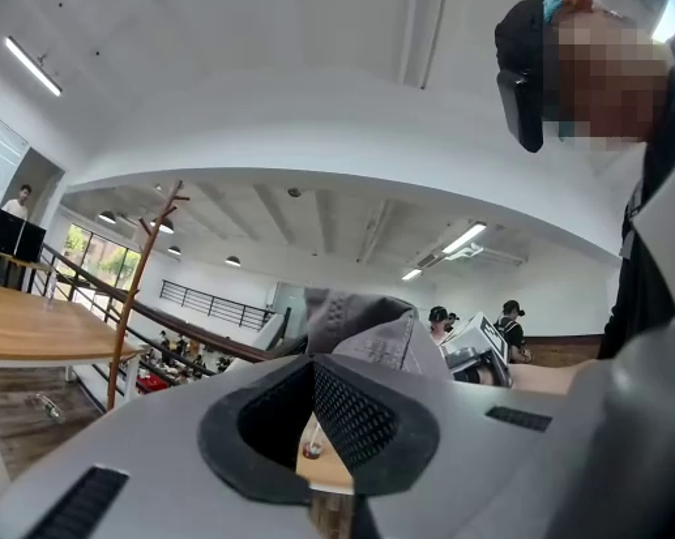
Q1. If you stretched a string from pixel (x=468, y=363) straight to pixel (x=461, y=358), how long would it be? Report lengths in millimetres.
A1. Approximately 13 millimetres.

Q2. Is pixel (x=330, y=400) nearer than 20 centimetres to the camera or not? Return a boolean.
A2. True

